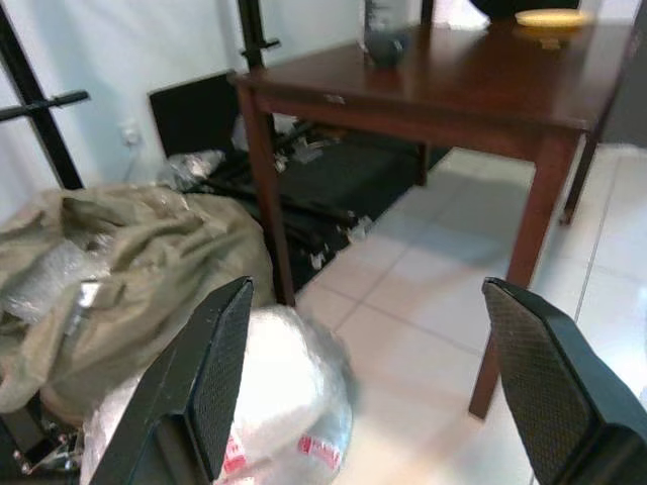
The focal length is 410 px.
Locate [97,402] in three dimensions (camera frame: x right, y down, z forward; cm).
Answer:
(-42.3, 31.1, 76.0)

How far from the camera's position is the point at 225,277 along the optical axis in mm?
853

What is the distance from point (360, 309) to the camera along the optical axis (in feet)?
3.934

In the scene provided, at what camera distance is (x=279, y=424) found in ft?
2.227

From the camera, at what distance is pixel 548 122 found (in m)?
0.519

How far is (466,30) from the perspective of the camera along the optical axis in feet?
3.895

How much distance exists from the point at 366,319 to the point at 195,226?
21.65 inches

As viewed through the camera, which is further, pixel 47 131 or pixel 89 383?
pixel 47 131

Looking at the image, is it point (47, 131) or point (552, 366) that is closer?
point (552, 366)

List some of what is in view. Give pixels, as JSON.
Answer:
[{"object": "yellowish dish", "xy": [550, 19]}, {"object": "dark wooden table", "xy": [476, 81]}]

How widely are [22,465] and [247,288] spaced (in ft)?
3.175

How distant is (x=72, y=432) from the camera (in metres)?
0.837

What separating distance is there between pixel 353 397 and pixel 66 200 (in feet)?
2.486

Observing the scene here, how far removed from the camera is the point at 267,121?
2.995ft

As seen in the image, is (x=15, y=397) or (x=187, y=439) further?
(x=15, y=397)

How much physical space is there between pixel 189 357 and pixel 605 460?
7.6cm

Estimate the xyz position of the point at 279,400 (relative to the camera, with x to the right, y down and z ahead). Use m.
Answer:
(-0.074, 0.276, 0.687)

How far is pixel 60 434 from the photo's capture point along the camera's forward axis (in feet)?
2.684
